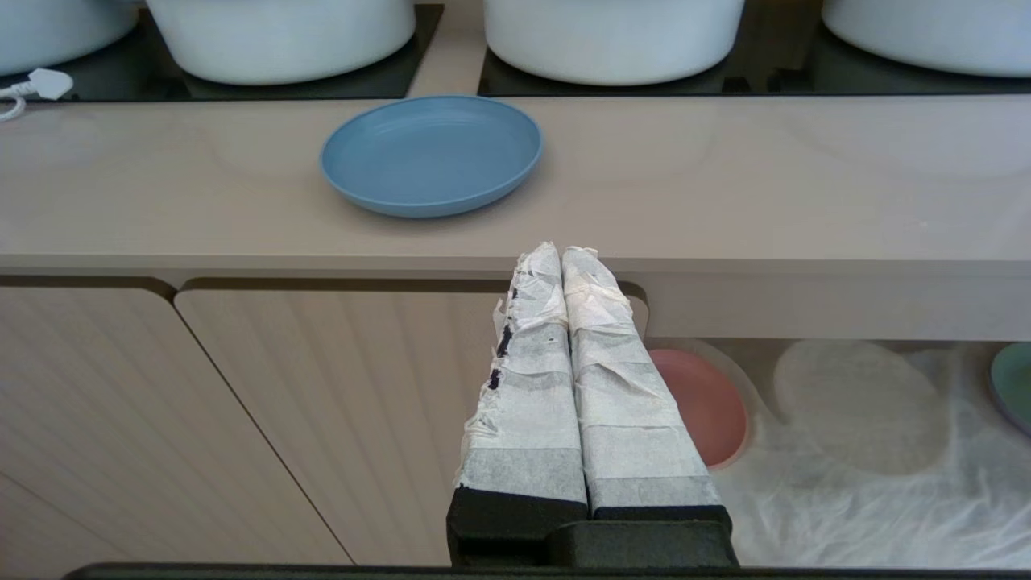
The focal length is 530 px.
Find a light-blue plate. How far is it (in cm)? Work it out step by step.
Pixel: (432, 154)
Endpoints: (319, 165), (544, 149)
Span in the image = sqrt((544 - 319)^2 + (165 - 149)^2) = 226 px
True span ≈ 19.7 cm
Distance = focal length * true span / span in the image = 530 * 19.7 / 226 = 46.2 cm
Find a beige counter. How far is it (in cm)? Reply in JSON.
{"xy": [725, 185], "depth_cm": 46.4}
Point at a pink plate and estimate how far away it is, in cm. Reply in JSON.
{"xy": [705, 403], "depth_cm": 78.1}
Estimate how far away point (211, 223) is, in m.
0.444
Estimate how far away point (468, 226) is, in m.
0.432
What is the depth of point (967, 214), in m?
0.429
